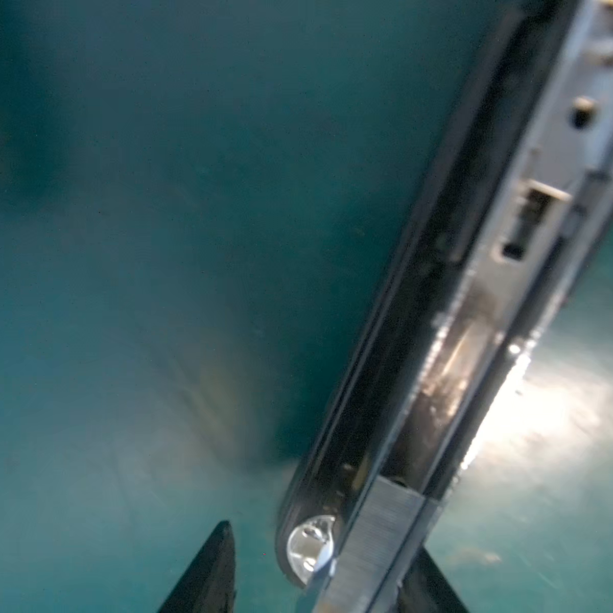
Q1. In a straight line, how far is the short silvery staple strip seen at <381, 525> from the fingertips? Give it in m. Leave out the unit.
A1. 0.033

